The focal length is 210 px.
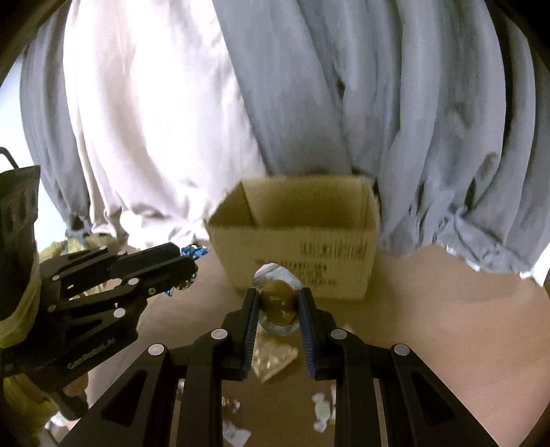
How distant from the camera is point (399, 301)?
0.300 metres

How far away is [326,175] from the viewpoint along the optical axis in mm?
347

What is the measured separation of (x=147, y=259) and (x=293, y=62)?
0.954 feet

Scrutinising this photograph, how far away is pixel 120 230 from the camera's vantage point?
59.7 cm

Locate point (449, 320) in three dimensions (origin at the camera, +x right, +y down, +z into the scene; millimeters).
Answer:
(283, 139, 243)

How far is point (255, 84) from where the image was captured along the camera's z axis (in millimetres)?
291

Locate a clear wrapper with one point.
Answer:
(278,302)

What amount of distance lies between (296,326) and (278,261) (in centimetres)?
17.5

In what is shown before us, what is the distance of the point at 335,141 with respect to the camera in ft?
0.961

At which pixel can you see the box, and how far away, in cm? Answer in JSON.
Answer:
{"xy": [299, 220], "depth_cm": 41.6}

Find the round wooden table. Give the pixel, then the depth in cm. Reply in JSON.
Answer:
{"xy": [446, 326], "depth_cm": 23.7}

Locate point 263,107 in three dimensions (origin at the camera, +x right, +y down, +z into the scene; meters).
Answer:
(-0.026, -0.228, 0.326)

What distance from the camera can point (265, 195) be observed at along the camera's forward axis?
0.396 meters

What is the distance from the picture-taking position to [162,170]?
1.386 ft

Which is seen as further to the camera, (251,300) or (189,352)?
(251,300)

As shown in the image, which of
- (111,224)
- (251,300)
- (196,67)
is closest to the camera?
(251,300)

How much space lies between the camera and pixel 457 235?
0.341m

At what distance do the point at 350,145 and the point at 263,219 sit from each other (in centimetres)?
22.5

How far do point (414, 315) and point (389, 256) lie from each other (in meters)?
0.140

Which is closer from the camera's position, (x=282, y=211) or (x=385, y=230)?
(x=385, y=230)
